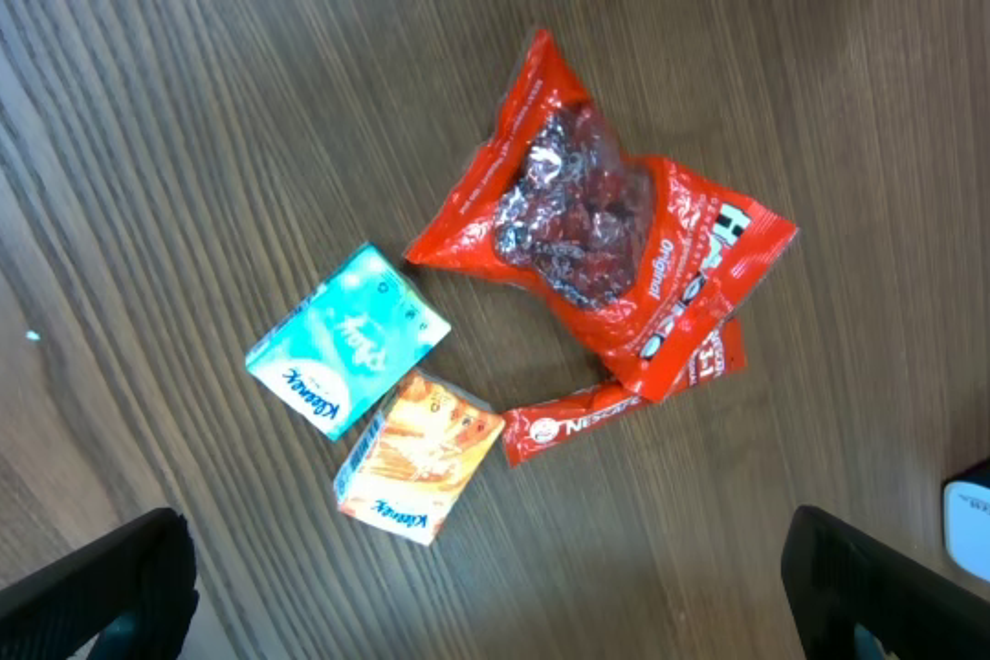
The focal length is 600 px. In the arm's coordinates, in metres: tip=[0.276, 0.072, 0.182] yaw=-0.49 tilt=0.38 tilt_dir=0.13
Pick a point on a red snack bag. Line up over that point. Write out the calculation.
Red snack bag: pixel (644, 248)
Spot straight below the gripper: (363, 320)
Offset right in the image ≈ 0.126 m
Offset up in the image ≈ 0.029 m
Image right, in the arm's axes = (cos(yaw), sin(yaw)) = (cos(-0.49), sin(-0.49)) = (0.882, -0.471)
Image up, in the arm's axes = (-sin(yaw), cos(yaw)) = (0.471, 0.882)
Move = offset right × image right + offset up × image up = 0.126 × (0.882, -0.471) + 0.029 × (0.471, 0.882) = (0.125, -0.034) m
Target = tip + move = (0.276, 0.072) + (0.125, -0.034) = (0.401, 0.038) m
Length of the move = √(0.125² + (-0.034)²) = 0.130 m
Lined up already (within 0.02 m)? 0.130 ≥ 0.02, so no
